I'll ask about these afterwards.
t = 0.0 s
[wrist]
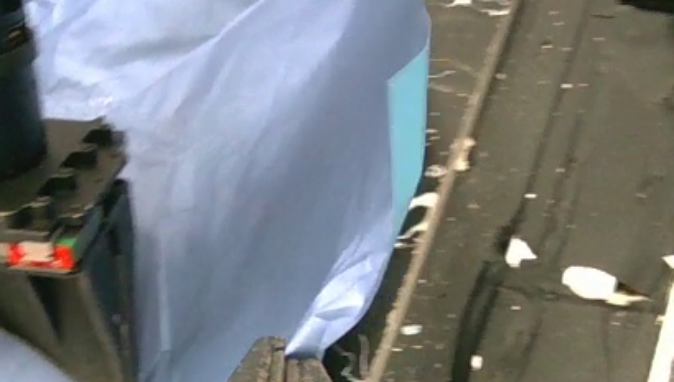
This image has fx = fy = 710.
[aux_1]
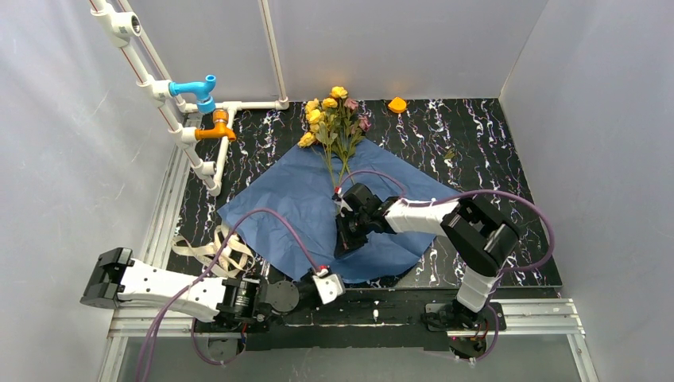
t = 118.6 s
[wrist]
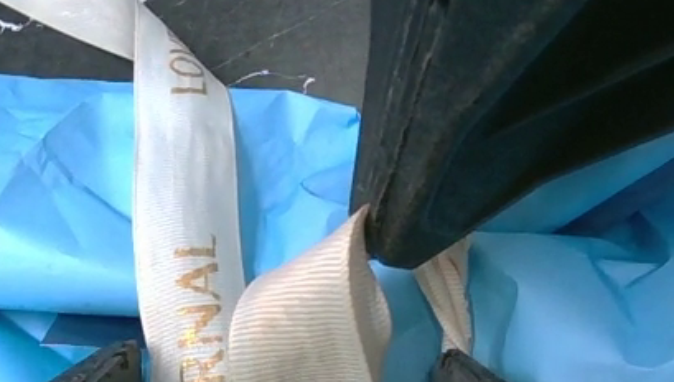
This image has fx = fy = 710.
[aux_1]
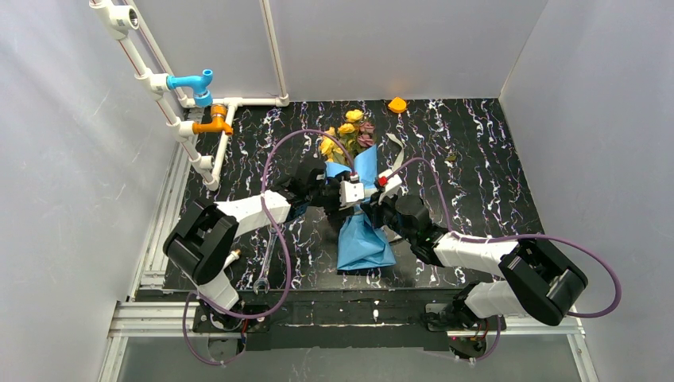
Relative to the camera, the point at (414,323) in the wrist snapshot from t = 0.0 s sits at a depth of 272 millimetres.
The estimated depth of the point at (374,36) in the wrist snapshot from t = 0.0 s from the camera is 327 millimetres.
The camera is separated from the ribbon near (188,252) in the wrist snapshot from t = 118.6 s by 152 millimetres.
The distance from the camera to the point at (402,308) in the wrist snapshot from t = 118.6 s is 143 millimetres.
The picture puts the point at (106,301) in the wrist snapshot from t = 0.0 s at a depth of 241 millimetres.
